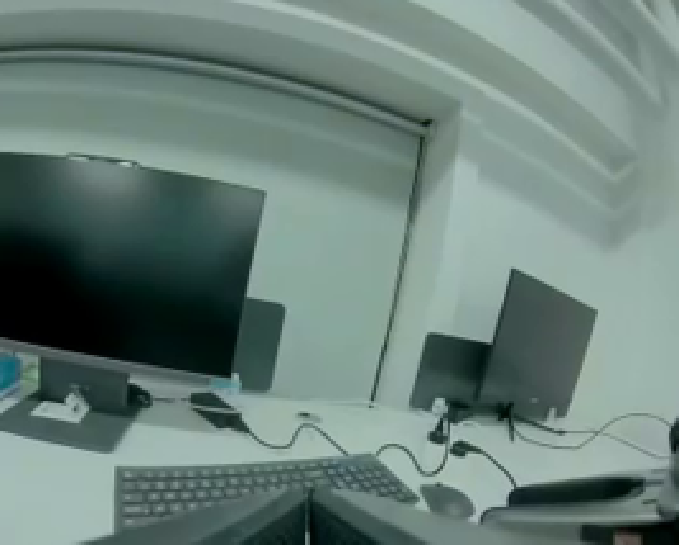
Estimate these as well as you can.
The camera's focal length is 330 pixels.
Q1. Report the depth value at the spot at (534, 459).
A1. 27.7 in

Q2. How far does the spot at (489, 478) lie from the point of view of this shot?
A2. 21.8 in

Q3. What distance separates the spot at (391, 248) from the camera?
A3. 46.9 in

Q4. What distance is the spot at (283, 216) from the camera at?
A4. 42.3 in

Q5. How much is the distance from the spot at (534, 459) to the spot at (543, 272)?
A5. 29.1 in

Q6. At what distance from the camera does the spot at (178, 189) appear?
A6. 18.5 in

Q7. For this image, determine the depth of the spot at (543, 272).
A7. 47.2 in

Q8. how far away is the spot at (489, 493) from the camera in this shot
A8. 19.3 in

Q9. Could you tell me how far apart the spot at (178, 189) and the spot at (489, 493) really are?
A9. 29.1 in

